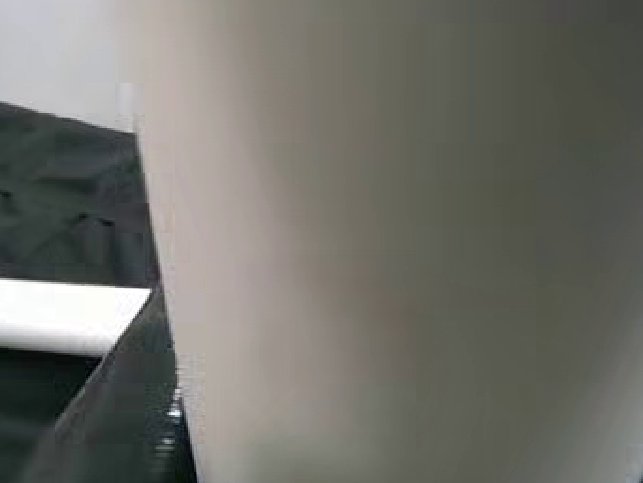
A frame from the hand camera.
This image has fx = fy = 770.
(1) Can you measure pixel 297,230 to the leg near 446,156?
(1) 22 mm
(2) 83 mm
(3) 43 mm
(4) 11 mm
Solution: (4)
(2) Which of these is closer to the viewer: the leg near 446,156 or pixel 126,371?
(1) pixel 126,371
(2) the leg near 446,156
Solution: (2)
(3) What is the depth value of pixel 444,312?
(1) 146 mm
(2) 85 mm
(3) 49 mm
Solution: (3)
(4) What's the distance to pixel 399,177 from the camera position?
(1) 45 mm
(2) 20 mm
Solution: (1)
(5) Report the point-to-point distance between pixel 311,243 and pixel 399,177. [mm] No need to be exact.
Solution: 8 mm
(6) I'd like the distance from the camera to pixel 343,149.
(1) 45 mm
(2) 30 mm
Solution: (1)
